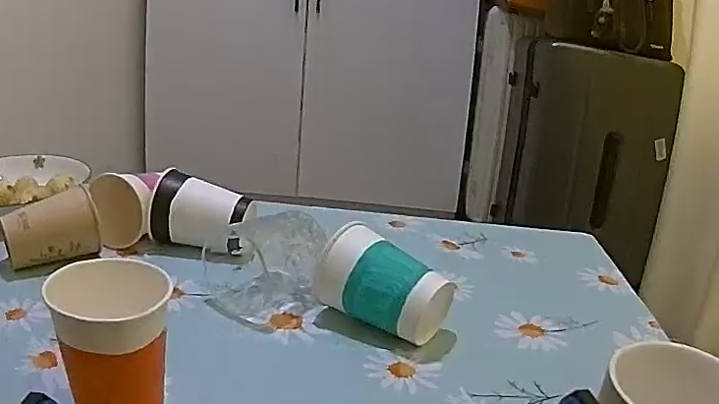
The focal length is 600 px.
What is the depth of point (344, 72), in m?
1.741
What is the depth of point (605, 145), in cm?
121.4
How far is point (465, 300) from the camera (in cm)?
52.1
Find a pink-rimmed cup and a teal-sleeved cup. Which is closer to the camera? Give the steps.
Pink-rimmed cup: at (128, 202), depth ≈ 55.6 cm
Teal-sleeved cup: at (385, 282), depth ≈ 43.6 cm
Depths: 43.6 < 55.6
Closer: teal-sleeved cup
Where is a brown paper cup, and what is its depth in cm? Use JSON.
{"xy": [50, 226], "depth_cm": 51.4}
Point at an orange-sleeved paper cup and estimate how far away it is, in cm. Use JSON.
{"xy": [111, 346], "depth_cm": 29.4}
